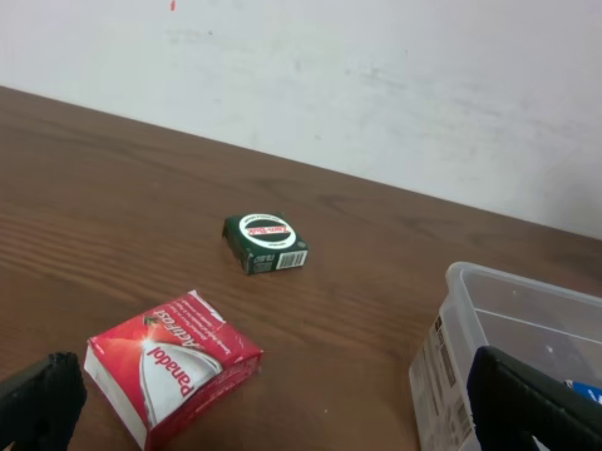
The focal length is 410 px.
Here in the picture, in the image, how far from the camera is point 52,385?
0.255 feet

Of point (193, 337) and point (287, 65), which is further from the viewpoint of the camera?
point (287, 65)

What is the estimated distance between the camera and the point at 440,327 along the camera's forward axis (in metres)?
0.264

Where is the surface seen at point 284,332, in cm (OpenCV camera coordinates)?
(-1.4, 8.6, 32.8)

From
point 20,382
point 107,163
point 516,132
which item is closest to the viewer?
point 20,382

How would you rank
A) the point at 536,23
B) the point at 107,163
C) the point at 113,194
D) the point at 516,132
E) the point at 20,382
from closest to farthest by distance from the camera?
1. the point at 20,382
2. the point at 113,194
3. the point at 107,163
4. the point at 536,23
5. the point at 516,132

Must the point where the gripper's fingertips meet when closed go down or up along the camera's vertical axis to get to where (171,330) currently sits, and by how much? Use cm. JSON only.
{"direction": "down", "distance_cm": 3.3}

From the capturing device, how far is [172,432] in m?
0.227

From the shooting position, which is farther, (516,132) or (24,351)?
(516,132)

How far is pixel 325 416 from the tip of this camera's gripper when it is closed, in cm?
20.5

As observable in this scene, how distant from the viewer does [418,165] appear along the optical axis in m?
0.619

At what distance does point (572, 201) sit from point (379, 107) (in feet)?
1.083

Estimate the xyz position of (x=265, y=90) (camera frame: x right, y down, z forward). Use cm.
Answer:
(-5.1, -18.8, 56.7)

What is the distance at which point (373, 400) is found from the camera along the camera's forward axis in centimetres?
29.7

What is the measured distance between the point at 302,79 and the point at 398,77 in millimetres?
126

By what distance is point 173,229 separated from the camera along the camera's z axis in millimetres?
399

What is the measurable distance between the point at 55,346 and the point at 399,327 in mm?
276

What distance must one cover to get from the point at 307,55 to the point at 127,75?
0.846ft

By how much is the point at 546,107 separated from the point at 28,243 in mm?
630

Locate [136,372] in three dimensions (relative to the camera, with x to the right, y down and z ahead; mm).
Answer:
(-94, 84, 223)

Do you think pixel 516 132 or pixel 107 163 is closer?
pixel 107 163

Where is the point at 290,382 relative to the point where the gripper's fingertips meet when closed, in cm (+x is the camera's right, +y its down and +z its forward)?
(0.1, 7.8, 19.5)

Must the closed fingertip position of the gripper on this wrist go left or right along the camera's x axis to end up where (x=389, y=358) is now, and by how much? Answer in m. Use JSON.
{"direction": "right", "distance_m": 0.080}

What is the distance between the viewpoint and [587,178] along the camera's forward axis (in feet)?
2.033

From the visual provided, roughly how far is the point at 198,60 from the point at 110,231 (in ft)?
0.965

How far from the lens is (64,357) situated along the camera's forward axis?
84 millimetres

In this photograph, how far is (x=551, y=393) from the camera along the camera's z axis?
72mm
